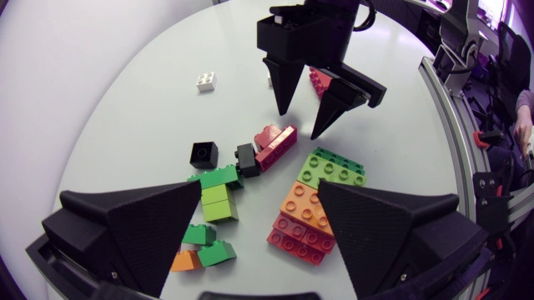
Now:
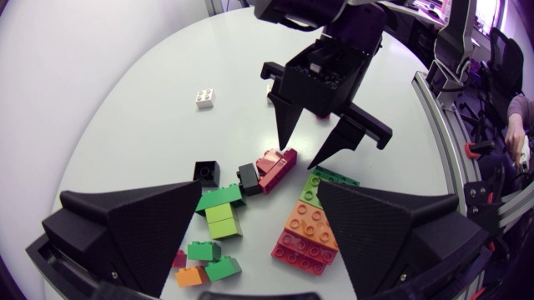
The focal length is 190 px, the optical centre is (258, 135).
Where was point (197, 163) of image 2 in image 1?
[194, 145]
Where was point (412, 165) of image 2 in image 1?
[419, 151]
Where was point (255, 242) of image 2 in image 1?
[251, 225]
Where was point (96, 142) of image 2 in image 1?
[99, 129]
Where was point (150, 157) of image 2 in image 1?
[150, 140]
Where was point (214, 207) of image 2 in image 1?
[210, 188]
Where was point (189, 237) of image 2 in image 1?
hidden
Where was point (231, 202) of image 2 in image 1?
[227, 184]
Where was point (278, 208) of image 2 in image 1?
[276, 191]
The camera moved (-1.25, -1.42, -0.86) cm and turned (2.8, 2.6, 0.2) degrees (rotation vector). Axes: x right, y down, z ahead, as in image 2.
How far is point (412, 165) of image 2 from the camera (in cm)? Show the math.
Match in image 1: (419, 151)
Lens distortion: too large to triangulate
Depth by eye ≈ 22.4 cm
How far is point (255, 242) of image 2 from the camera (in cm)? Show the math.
Match in image 1: (251, 225)
Lens distortion: too large to triangulate
Depth by eye ≈ 20.5 cm
